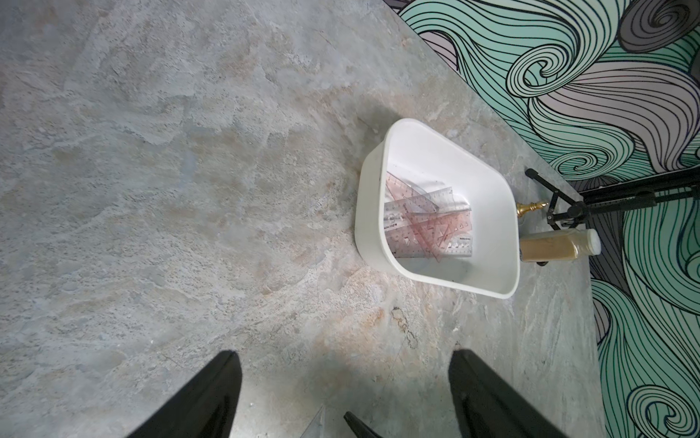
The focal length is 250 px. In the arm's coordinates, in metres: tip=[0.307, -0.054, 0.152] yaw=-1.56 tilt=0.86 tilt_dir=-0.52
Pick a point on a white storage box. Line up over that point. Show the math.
White storage box: at (416, 154)
Where the gripper would land: (262, 320)
Gap right in the image ≈ 0.175 m
Gap up in the image ≈ 0.185 m
Image right, in the arm's axes = (cos(yaw), sin(yaw)) = (cos(-1.56), sin(-1.56)) = (0.011, -1.000)
Image up, in the arm's axes = (-sin(yaw), cos(yaw)) = (1.000, 0.011)
Move = gap right · image right + gap up · image up = 0.175 · (0.011, -1.000) + 0.185 · (1.000, 0.011) = (0.187, -0.173) m
New position = tip + move = (0.307, -0.054) + (0.187, -0.173) = (0.494, -0.227) m
Length of the move = √(0.187² + (-0.173)²) = 0.255 m
Lined up to begin with (within 0.02 m)? 0.255 ≥ 0.02, so no
